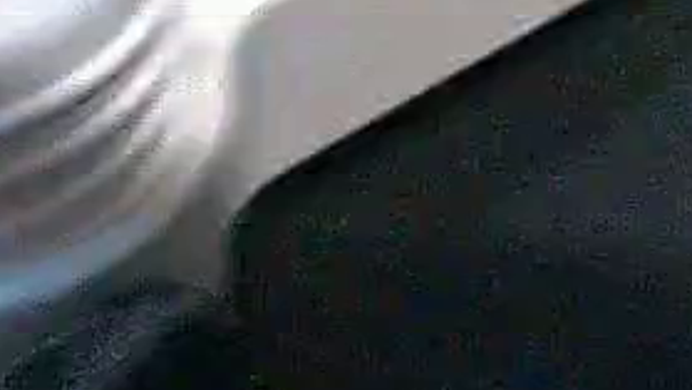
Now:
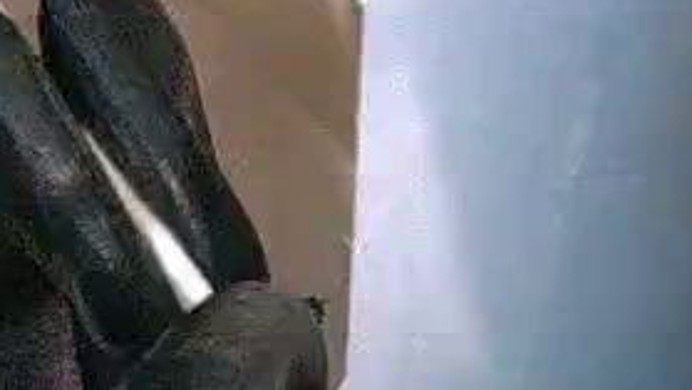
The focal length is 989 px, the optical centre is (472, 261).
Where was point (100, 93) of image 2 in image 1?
out of view
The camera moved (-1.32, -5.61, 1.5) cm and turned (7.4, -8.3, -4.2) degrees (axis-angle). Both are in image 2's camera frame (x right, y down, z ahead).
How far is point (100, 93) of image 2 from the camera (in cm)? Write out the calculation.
In image 1: out of view, so can't triangulate
Depth by eye ~ 14.2 cm
